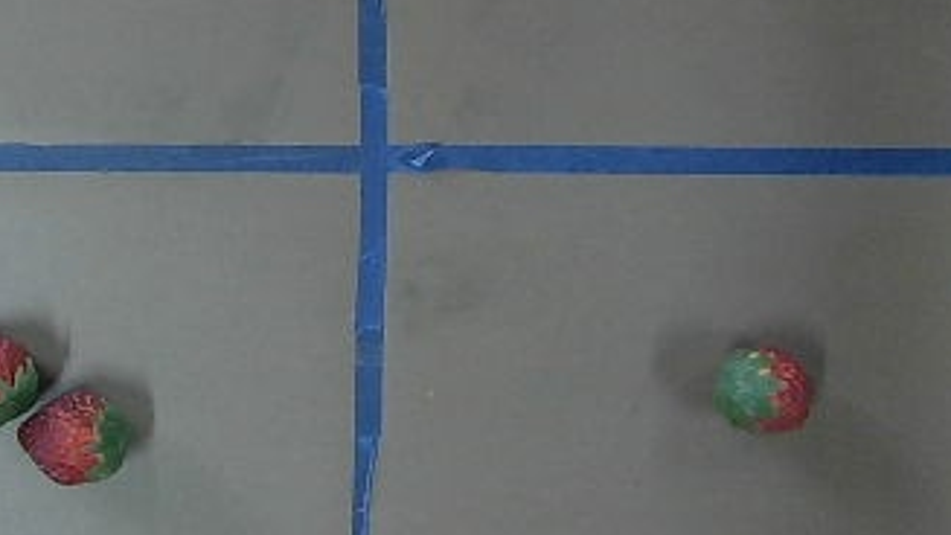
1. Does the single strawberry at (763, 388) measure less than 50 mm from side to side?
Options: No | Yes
Yes
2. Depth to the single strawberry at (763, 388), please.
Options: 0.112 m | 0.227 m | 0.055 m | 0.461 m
0.461 m
